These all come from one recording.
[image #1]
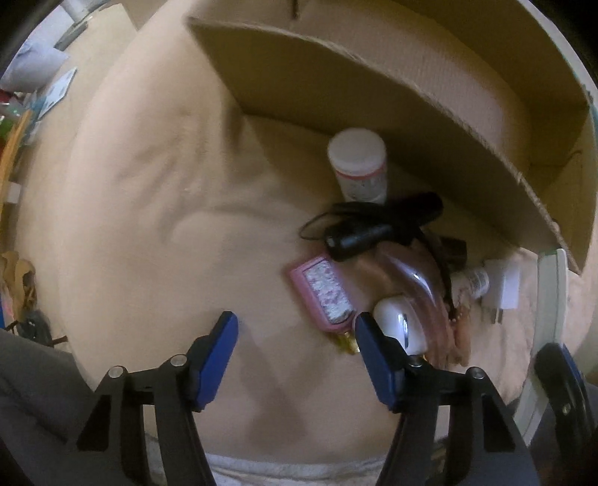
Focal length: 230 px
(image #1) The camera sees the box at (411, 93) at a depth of 5.3 cm.
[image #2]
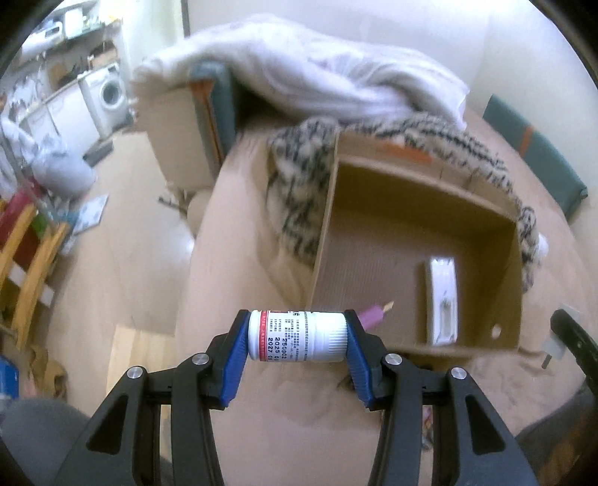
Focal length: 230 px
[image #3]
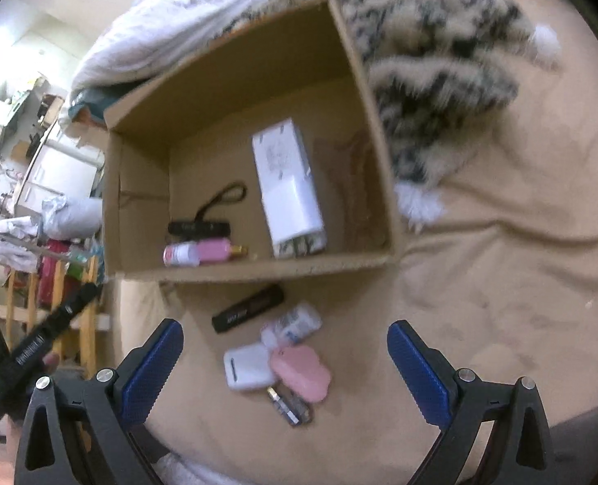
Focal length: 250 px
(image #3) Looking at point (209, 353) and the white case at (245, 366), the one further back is point (209, 353).
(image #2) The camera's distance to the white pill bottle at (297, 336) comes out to 9.9 cm.
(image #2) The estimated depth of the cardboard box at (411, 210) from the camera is 28.9 cm.
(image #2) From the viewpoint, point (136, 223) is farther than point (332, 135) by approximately 53.6 cm.
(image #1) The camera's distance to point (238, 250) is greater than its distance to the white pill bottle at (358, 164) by 2.6 cm.
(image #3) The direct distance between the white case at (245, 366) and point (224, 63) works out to 27.1 cm.
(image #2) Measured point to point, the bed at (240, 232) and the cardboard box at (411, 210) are 26.0 cm apart.
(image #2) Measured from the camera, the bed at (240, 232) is 35.5 cm away.
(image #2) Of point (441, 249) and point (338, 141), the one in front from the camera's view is point (441, 249).
